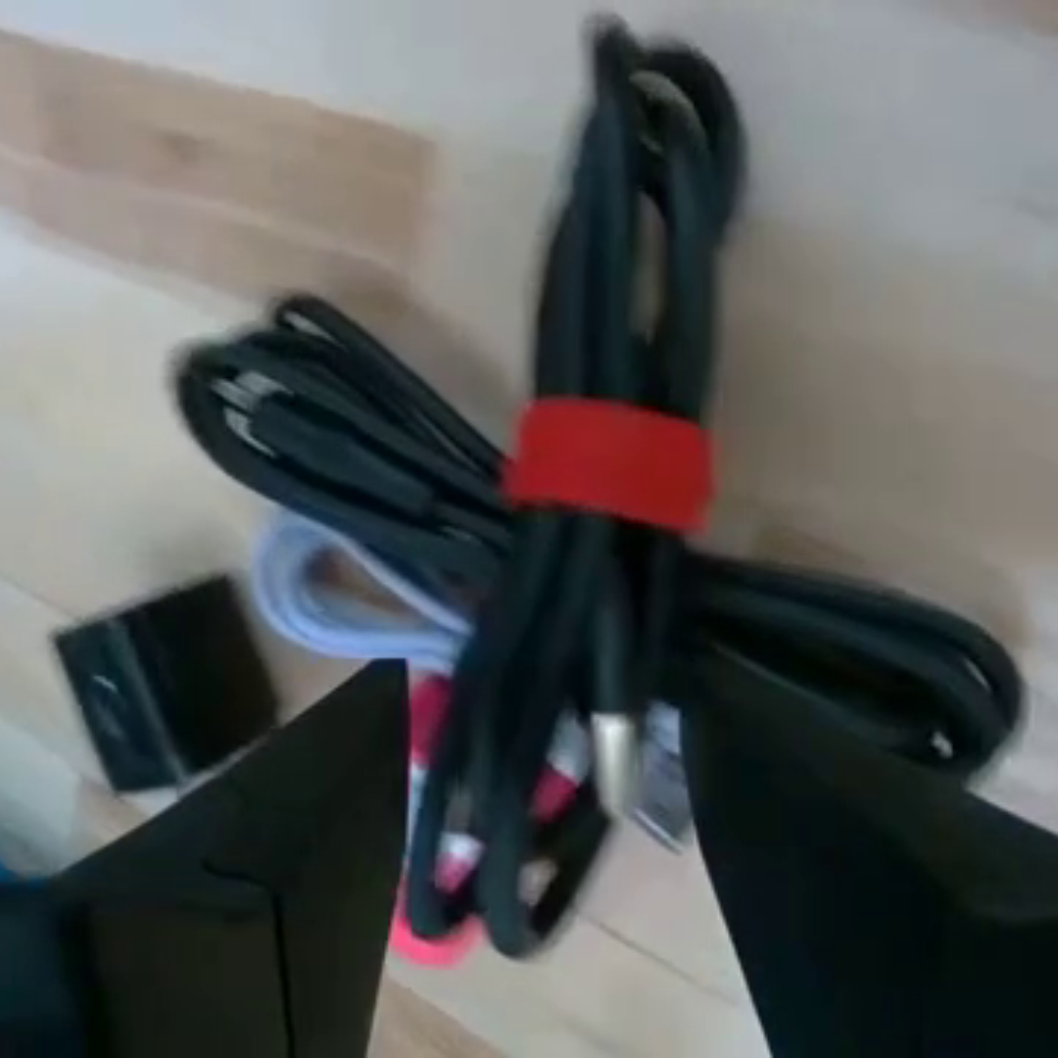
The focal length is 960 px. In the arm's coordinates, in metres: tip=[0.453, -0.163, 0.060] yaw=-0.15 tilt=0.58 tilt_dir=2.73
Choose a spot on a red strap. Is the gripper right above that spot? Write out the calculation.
Red strap: at (612, 456)
Going straight down, the gripper lands at: (601, 670)
Gap right in the image ≈ 0.000 m
Gap up in the image ≈ 0.026 m
Image right, in the arm's axes = (cos(yaw), sin(yaw)) = (cos(-0.15), sin(-0.15)) = (0.989, -0.149)
Image up, in the arm's axes = (-sin(yaw), cos(yaw)) = (0.149, 0.989)
Move = gap right × image right + gap up × image up = 0.000 × (0.989, -0.149) + 0.026 × (0.149, 0.989) = (0.004, 0.026) m
Goal = tip + move = (0.453, -0.163) + (0.004, 0.026) = (0.457, -0.137) m
Length of the move = √(0.004² + 0.026²) = 0.026 m
Lined up (within 0.02 m)? 0.026 ≥ 0.02, so no
